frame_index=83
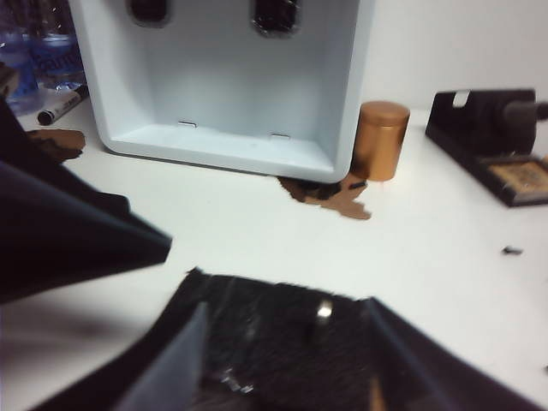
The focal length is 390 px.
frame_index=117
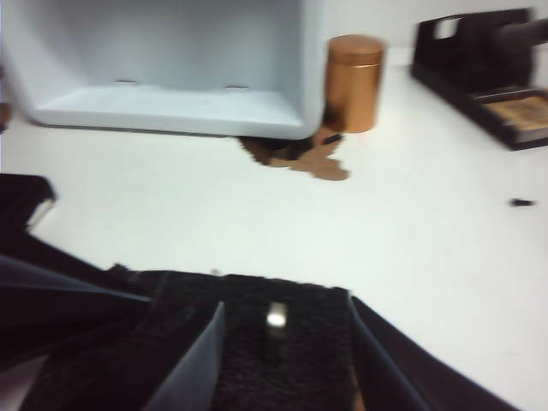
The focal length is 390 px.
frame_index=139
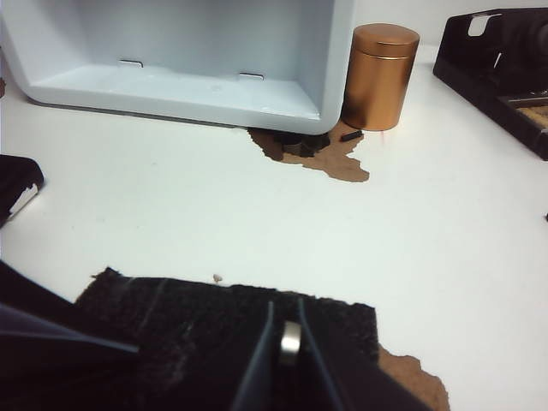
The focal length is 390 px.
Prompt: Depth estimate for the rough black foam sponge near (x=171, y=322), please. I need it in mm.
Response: 133 millimeters

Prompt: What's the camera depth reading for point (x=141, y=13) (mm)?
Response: 287 millimeters

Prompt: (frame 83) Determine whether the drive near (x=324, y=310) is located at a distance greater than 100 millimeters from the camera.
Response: yes

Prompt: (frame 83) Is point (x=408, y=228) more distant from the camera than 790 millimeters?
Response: no

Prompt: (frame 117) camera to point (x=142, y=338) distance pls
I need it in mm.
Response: 148 millimeters

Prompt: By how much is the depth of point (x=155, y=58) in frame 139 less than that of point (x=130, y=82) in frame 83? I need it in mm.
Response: 70 millimeters

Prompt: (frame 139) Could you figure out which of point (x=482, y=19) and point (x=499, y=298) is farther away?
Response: point (x=482, y=19)

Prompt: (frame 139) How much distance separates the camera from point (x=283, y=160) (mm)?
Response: 256 millimeters

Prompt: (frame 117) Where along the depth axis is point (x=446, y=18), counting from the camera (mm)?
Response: 355 millimeters

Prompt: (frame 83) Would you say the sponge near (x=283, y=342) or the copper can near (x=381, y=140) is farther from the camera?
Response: the copper can

